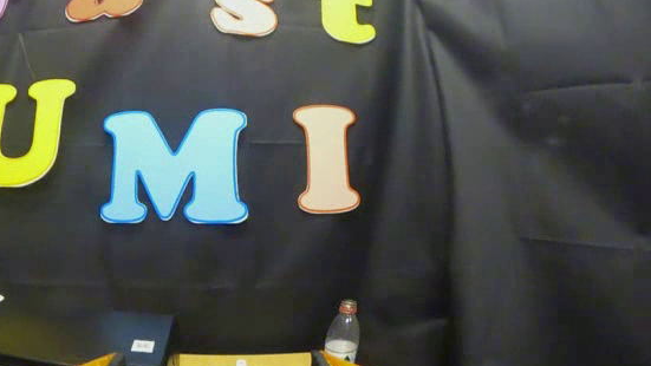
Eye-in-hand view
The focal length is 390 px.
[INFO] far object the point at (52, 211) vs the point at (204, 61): The point at (204, 61).
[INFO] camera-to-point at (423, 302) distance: 988 millimetres.
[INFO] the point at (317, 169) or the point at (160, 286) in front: The point at (160, 286).
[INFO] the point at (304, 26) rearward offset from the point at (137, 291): 259 millimetres.
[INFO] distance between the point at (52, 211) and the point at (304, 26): 939 millimetres.
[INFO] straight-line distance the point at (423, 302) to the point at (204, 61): 952 millimetres.
